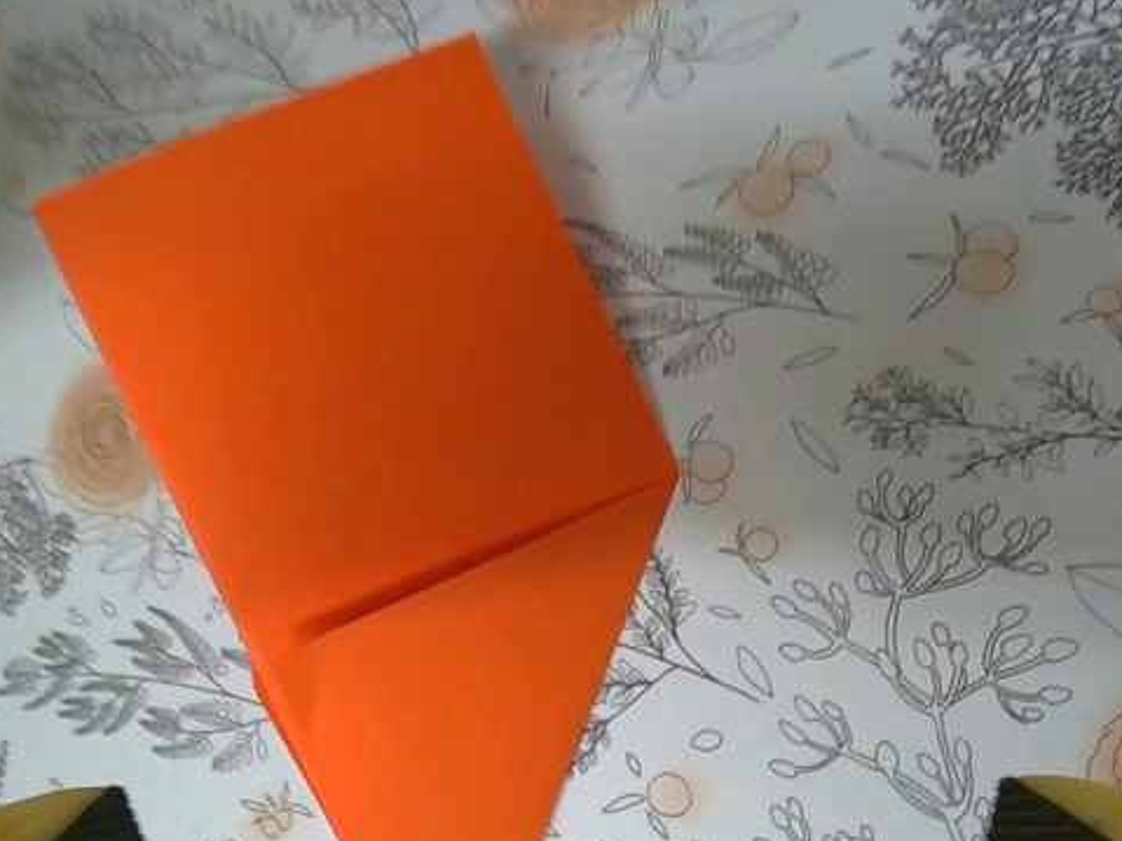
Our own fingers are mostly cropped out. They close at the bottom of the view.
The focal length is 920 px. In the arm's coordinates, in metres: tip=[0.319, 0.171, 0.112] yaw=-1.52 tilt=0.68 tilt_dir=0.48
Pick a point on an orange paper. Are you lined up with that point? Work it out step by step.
Orange paper: at (333, 291)
Spot straight below the gripper: (720, 728)
Error right in the picture ~ -0.070 m
Error up in the picture ~ 0.090 m
Picture right, in the arm's axes = (cos(yaw), sin(yaw)) = (cos(-1.52), sin(-1.52)) = (0.051, -0.999)
Picture up, in the arm's axes = (-sin(yaw), cos(yaw)) = (0.999, 0.051)
Move = error right * picture right + error up * picture up = -0.070 * (0.051, -0.999) + 0.090 * (0.999, 0.051) = (0.086, 0.075) m
Goal = tip + move = (0.319, 0.171) + (0.086, 0.075) = (0.405, 0.246) m
Distance to move = sqrt(0.086**2 + 0.075**2) = 0.114 m
Lined up (within 0.02 m)? 0.114 >= 0.02, so no
